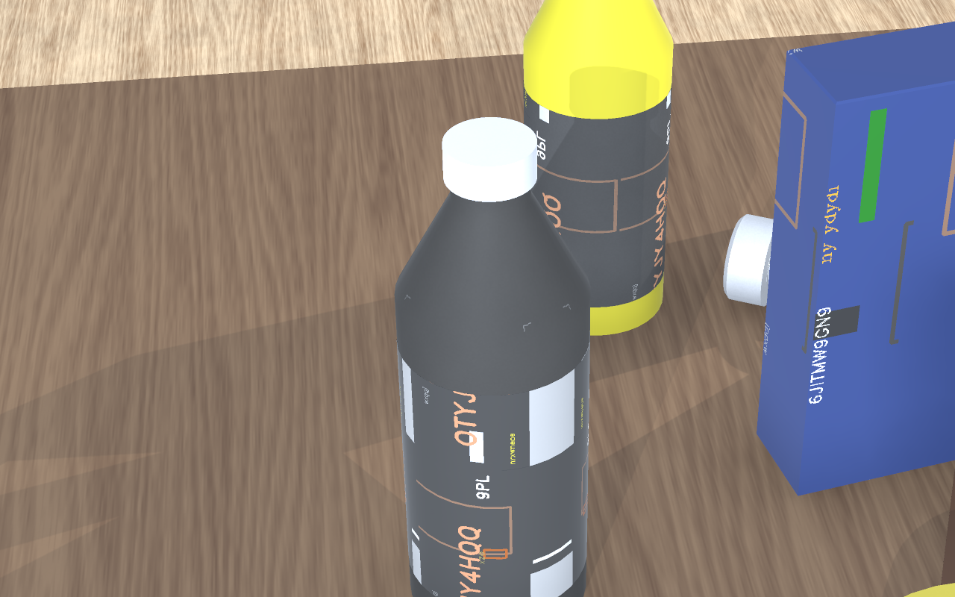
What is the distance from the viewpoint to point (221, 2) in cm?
278.6

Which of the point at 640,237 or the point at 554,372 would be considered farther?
the point at 640,237

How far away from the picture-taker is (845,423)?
0.757 m

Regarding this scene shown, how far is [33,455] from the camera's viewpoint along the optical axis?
0.804 metres

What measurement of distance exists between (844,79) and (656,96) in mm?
133

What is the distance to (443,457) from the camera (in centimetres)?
67.0

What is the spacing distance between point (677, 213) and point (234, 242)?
20.7cm

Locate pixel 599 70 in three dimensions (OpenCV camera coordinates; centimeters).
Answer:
(4.8, -9.0, 78.8)

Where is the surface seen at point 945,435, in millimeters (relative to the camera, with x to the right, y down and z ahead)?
(182, 53, 778)

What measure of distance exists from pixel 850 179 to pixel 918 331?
0.081 metres

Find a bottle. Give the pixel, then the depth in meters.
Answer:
(494, 381), 0.645 meters

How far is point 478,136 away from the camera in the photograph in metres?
0.633

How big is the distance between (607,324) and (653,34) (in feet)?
0.437

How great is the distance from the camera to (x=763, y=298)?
2.843 ft

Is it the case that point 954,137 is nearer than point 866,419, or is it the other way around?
point 954,137

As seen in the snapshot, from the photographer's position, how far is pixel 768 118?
39.63 inches

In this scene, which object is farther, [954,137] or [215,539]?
[215,539]

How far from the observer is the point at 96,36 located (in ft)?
8.903
